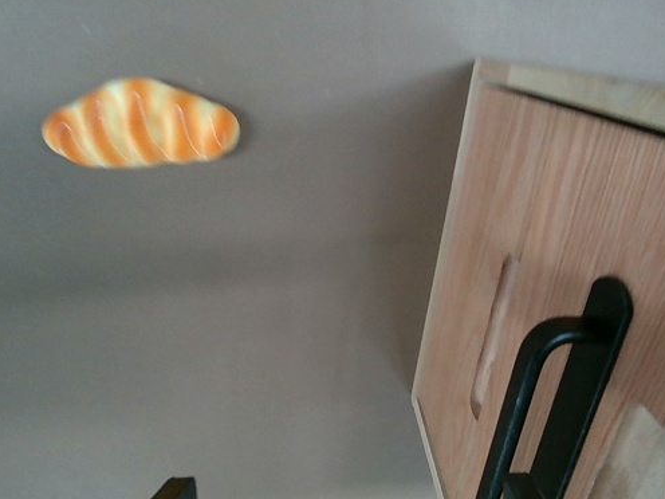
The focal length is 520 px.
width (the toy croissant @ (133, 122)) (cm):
6.2
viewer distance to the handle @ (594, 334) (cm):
22.3
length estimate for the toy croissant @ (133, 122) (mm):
137
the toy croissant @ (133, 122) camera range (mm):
371
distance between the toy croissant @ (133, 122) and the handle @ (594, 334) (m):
0.339
